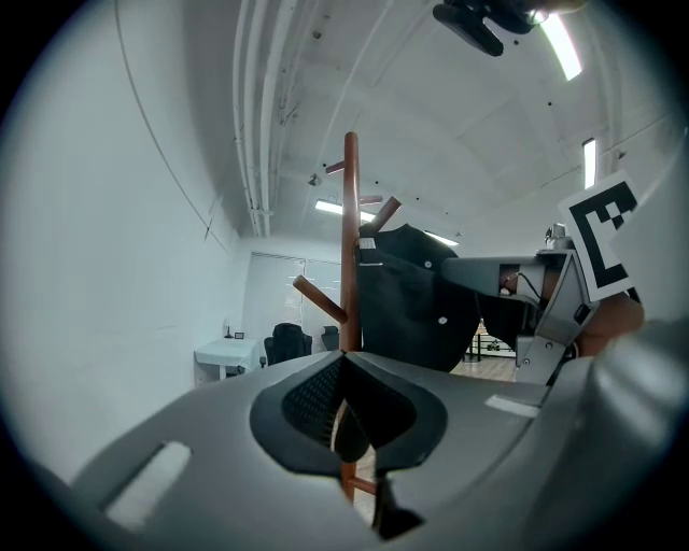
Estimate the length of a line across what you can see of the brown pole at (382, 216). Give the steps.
Physical size ≈ 5.1 cm
Edges: (372, 229), (397, 199)
Size in pixels = √((397 - 372)² + (229 - 199)²) = 39 px
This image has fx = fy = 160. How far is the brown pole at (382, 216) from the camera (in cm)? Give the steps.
Distance from the camera = focal length · physical size / size in pixels = 160 · 5.1 / 39 = 20.9 cm
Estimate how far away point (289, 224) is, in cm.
320.5
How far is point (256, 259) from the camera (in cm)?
286.8
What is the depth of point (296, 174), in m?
2.437
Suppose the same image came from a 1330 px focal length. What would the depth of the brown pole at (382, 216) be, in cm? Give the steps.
Distance from the camera = focal length · physical size / size in pixels = 1330 · 5.1 / 39 = 173.9 cm
